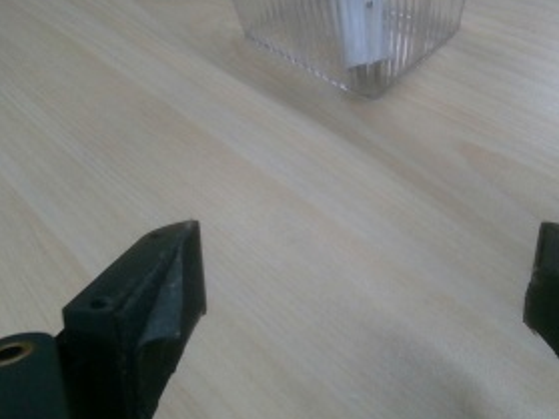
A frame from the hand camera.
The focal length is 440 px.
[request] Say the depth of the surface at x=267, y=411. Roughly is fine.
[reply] 14 cm
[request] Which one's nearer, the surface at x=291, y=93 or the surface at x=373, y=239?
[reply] the surface at x=373, y=239
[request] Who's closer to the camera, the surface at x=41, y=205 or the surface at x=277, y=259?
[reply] the surface at x=277, y=259
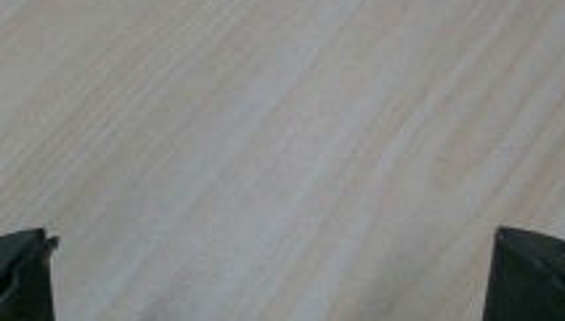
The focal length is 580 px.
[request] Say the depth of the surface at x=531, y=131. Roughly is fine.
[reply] 15 cm
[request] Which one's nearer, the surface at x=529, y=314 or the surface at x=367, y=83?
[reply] the surface at x=529, y=314
